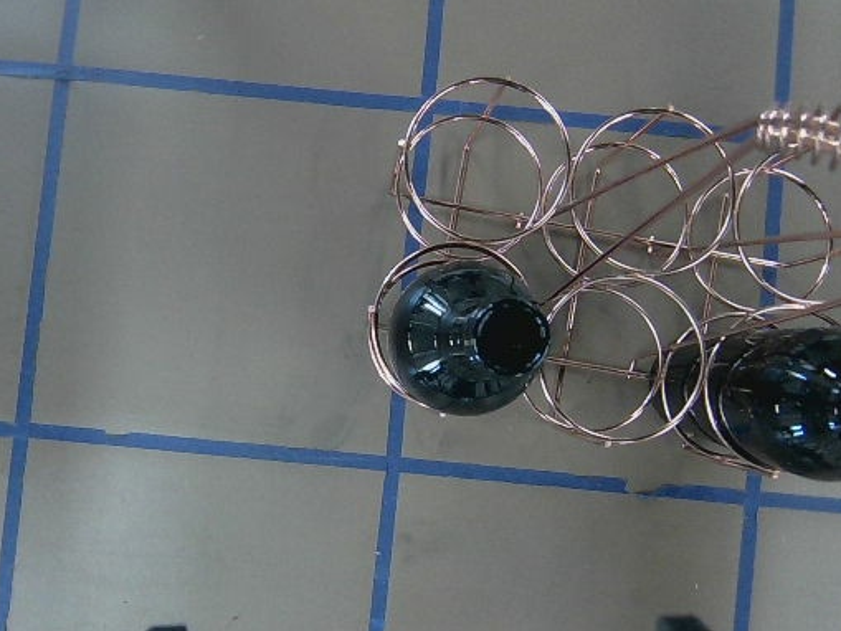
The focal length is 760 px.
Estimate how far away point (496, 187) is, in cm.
50.6
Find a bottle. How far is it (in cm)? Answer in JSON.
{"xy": [468, 331], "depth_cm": 25.8}
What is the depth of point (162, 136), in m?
0.506
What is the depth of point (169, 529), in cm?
49.9
